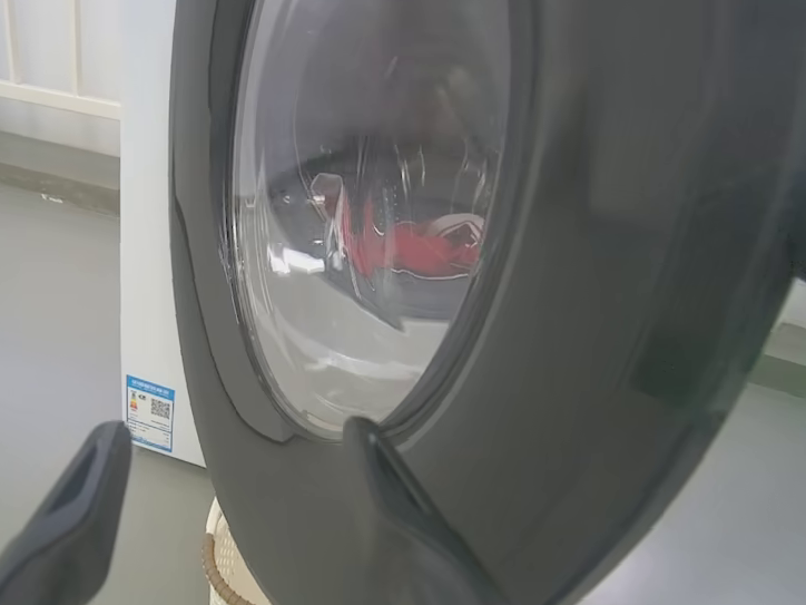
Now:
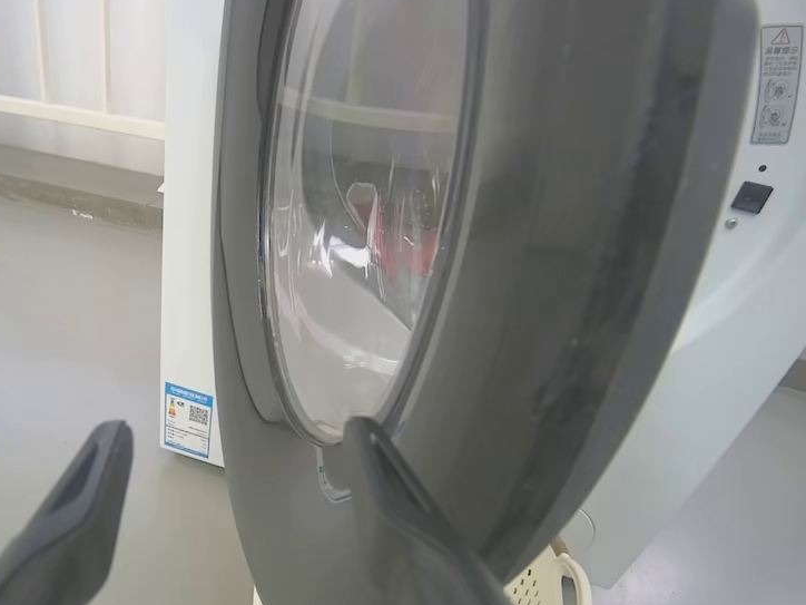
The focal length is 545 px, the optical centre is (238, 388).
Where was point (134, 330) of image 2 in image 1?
[102, 319]
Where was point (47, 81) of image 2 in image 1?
[16, 61]
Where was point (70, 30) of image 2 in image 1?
[40, 8]
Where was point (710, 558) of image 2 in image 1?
[667, 552]
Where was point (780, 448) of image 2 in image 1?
[741, 443]
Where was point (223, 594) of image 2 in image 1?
[182, 590]
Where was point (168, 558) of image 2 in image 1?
[127, 554]
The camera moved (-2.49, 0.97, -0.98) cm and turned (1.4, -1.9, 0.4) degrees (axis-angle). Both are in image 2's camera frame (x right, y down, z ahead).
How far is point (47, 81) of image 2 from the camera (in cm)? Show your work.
Same point in image 1: (16, 61)
Lens distortion: too large to triangulate
Estimated depth ≈ 139.8 cm
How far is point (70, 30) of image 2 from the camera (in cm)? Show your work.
Same point in image 1: (40, 8)
Lens distortion: too large to triangulate
Estimated depth ≈ 131.0 cm
